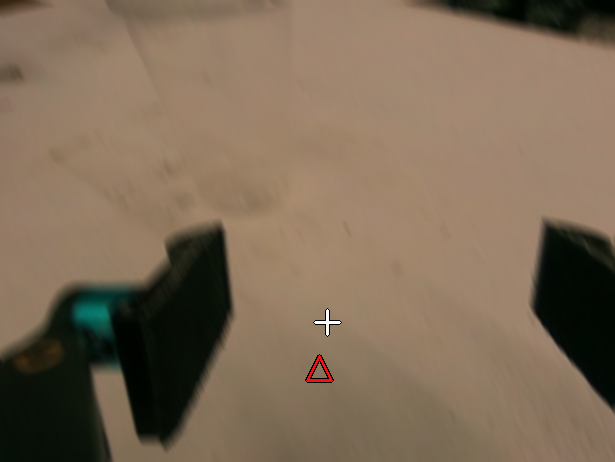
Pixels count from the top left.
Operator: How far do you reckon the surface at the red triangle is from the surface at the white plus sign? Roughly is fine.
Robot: 2 cm
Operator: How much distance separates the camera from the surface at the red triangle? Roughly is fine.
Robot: 15 cm
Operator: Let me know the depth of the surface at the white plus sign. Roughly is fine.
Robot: 16 cm
